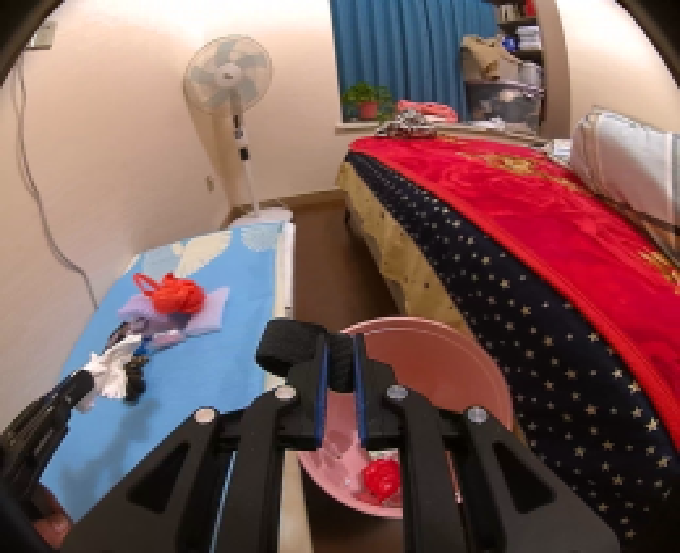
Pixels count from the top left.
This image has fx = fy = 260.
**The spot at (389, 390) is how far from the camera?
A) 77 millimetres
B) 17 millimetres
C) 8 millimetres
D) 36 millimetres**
A) 77 millimetres

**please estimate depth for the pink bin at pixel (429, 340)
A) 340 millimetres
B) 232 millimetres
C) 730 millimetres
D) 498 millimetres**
A) 340 millimetres

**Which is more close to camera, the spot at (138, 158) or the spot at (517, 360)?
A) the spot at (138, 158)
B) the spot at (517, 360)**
B) the spot at (517, 360)

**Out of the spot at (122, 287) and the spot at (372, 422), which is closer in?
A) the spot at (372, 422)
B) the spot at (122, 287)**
A) the spot at (372, 422)

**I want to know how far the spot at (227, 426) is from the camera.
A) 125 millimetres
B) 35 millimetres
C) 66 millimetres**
C) 66 millimetres

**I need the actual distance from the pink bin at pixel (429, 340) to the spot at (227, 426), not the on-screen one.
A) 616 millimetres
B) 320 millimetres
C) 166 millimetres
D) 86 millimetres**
B) 320 millimetres

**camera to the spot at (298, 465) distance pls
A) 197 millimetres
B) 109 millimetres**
A) 197 millimetres

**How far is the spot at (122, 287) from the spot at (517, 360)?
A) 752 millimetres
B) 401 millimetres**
A) 752 millimetres

